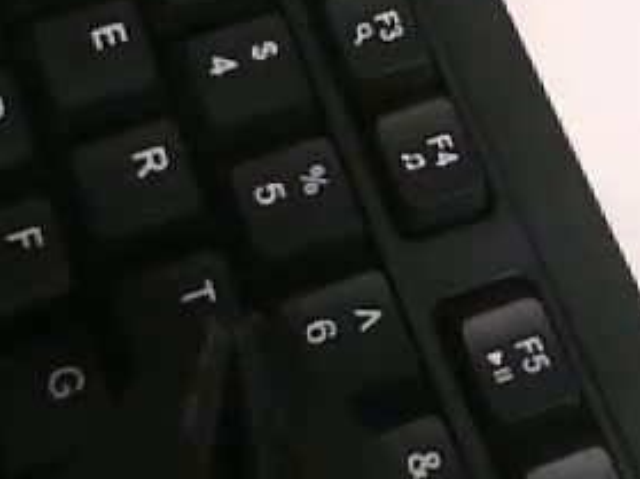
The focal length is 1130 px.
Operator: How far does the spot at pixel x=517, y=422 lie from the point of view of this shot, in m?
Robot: It's about 0.142 m away.
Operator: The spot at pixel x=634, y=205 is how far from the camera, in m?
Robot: I'd estimate 0.173 m.
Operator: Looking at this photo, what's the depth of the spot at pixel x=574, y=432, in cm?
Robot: Looks like 14.4 cm.
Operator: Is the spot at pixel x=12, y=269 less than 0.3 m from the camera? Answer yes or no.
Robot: yes
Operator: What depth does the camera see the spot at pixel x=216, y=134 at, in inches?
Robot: Around 5.8 in.
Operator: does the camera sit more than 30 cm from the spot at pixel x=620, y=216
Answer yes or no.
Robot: no
